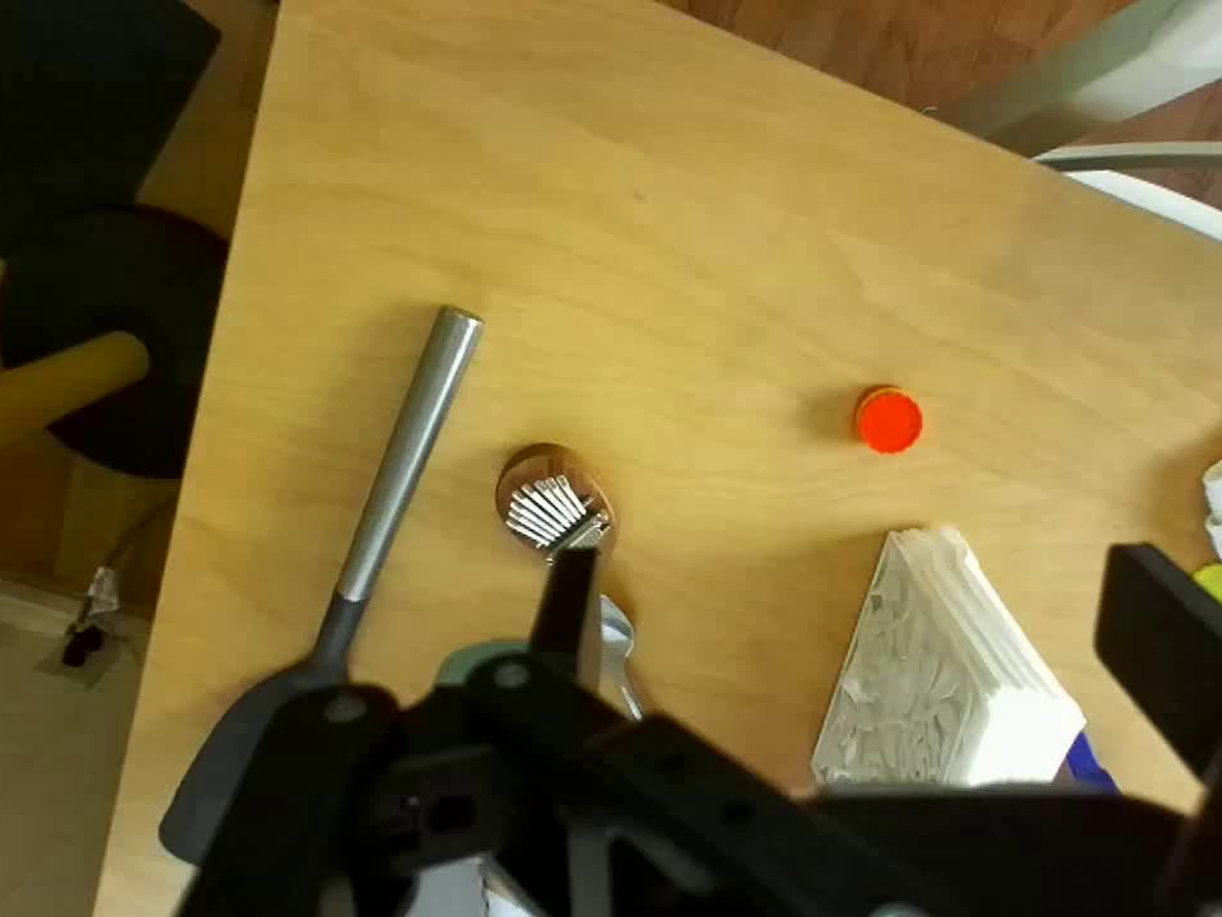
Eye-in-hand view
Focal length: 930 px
Query: How wide does the red disc at (890, 420) measure? (in cm) Format: JSON
Result: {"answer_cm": 3.7}
Query: What depth would a depth sensor at the camera report for the spatula at (337, 631)? (in cm) Format: JSON
Result: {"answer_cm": 49.5}
Query: Distance of the red disc at (890, 420) from the lens? (in cm) Format: JSON
Result: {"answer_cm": 47.6}
Query: What depth does the camera see the bench at (688, 256) at? (in cm) Format: JSON
Result: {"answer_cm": 45.8}
